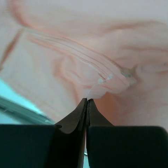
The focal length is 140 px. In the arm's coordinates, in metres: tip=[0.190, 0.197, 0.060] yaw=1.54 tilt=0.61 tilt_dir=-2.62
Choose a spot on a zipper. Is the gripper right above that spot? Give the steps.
Zipper: at (86, 60)
Spot straight below the gripper: (100, 86)
Error right in the image ≈ -0.021 m
Error up in the image ≈ 0.035 m
Image right, in the arm's axes = (cos(yaw), sin(yaw)) = (cos(1.54), sin(1.54)) = (0.031, 1.000)
Image up, in the arm's axes = (-sin(yaw), cos(yaw)) = (-1.000, 0.031)
Move = error right × image right + error up × image up = -0.021 × (0.031, 1.000) + 0.035 × (-1.000, 0.031) = (-0.036, -0.020) m
Goal = tip + move = (0.190, 0.197) + (-0.036, -0.020) = (0.154, 0.177) m
Distance to move = √((-0.036)² + (-0.020)²) = 0.041 m
Lined up (within 0.02 m)? 0.041 ≥ 0.02, so no
